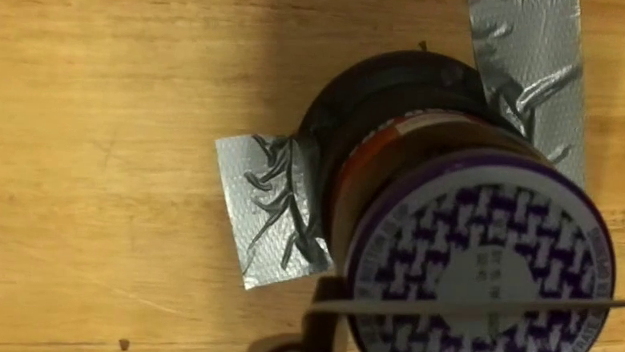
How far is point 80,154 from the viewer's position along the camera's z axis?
268 millimetres

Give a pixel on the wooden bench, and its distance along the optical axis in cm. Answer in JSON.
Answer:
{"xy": [39, 244], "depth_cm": 27.7}

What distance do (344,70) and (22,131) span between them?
13.7 centimetres

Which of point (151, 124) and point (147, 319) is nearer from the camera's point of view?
point (151, 124)

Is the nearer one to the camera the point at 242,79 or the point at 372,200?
the point at 372,200

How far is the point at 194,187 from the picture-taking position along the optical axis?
270 mm

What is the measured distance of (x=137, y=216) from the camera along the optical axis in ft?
0.897

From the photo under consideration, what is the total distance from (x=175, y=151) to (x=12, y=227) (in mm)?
78

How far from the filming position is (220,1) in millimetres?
253

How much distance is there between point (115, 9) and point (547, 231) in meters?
0.196

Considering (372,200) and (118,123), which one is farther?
(118,123)

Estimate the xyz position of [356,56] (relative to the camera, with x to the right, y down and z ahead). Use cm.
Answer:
(1.9, -5.1, 25.5)

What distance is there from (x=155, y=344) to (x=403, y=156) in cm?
18.8

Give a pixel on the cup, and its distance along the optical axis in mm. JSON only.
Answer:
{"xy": [477, 244], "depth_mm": 137}

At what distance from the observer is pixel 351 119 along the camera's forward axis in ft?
0.772

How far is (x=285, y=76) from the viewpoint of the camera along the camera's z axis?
0.848ft

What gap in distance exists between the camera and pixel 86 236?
10.86 inches

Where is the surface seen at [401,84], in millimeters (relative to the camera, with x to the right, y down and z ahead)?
(37, -38, 246)

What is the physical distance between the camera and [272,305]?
281mm
